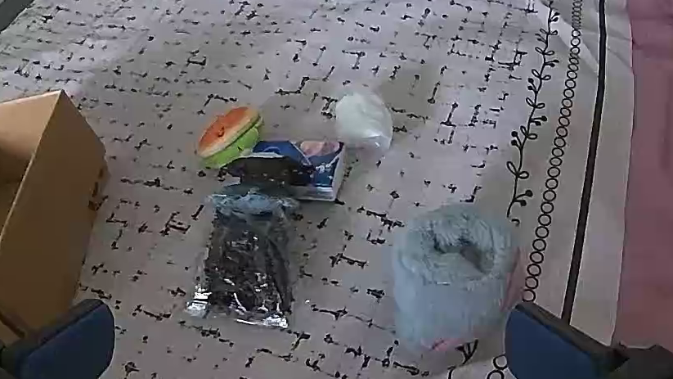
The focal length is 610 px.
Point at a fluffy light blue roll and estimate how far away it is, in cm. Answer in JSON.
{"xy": [453, 272], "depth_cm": 33.3}
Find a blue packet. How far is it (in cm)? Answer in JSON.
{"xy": [293, 170], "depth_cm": 41.7}
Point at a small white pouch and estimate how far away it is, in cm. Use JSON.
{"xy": [363, 121], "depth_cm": 46.3}
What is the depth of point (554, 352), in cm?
10.0
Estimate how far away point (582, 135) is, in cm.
46.5
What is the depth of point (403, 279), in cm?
34.4
